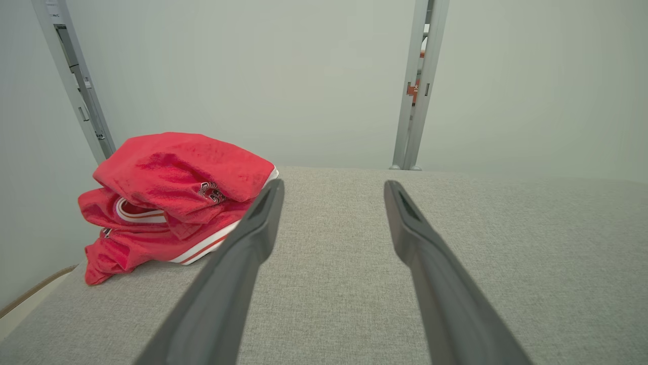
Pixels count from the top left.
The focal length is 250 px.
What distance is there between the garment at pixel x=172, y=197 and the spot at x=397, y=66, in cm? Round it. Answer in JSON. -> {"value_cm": 64}
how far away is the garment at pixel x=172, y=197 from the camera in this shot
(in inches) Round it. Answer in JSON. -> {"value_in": 10}
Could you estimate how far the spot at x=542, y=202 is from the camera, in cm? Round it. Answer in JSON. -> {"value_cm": 39}
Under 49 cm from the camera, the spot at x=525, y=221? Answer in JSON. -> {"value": true}
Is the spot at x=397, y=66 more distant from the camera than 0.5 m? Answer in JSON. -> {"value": true}
